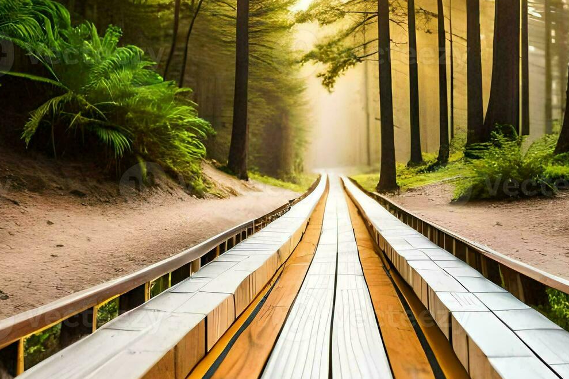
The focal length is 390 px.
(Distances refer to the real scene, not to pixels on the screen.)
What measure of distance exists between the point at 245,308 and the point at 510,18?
34.0ft

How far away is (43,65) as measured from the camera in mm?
6634

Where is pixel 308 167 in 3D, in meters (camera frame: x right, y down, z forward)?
(3.04, -2.55, 45.95)

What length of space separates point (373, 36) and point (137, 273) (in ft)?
84.1

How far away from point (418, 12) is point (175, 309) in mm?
17882

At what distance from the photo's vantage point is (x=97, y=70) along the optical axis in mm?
6608

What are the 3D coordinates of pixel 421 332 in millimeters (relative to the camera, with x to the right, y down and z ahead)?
(732, 760, 1966)

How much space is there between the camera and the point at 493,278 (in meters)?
2.57

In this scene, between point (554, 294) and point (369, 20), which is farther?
point (369, 20)

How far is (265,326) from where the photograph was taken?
2.10 m

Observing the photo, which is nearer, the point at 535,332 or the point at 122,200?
the point at 535,332

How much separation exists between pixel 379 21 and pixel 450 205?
6915 mm

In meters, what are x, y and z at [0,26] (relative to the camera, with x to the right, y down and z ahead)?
(-3.49, -2.02, 5.49)

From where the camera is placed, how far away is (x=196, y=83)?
18949mm

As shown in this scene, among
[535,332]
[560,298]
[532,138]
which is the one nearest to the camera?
[535,332]

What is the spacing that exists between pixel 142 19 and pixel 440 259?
13.8m

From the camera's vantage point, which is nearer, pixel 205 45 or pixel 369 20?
pixel 369 20

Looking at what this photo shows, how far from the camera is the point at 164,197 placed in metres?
6.92

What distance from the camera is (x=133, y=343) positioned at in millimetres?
1497

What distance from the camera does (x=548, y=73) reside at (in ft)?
71.1

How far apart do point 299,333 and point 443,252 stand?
1.63 m

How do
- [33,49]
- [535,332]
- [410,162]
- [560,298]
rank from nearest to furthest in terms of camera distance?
[535,332]
[560,298]
[33,49]
[410,162]

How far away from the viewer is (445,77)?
17.0 m
